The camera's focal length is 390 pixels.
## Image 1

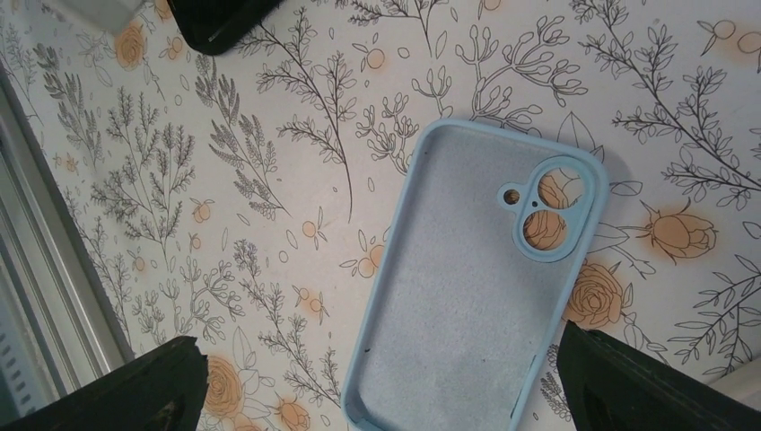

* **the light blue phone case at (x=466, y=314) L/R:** Right.
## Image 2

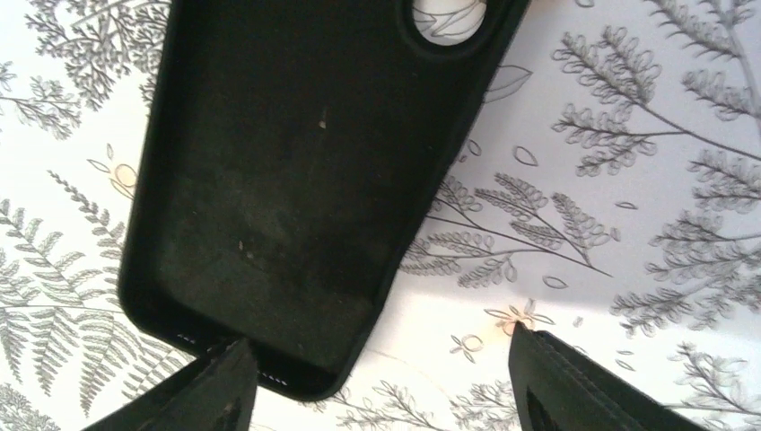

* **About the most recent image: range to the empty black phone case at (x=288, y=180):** 10.7 cm.
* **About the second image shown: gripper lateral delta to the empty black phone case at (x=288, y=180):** Left by 2.9 cm.
